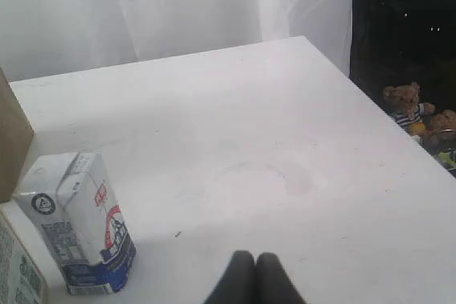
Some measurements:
What does the small boxy carton at pixel (80, 221) measure lengthwise? In centimeters, please.

11.2

distance from camera to the small boxy carton at pixel (80, 221)? In centimeters, please.

26.5

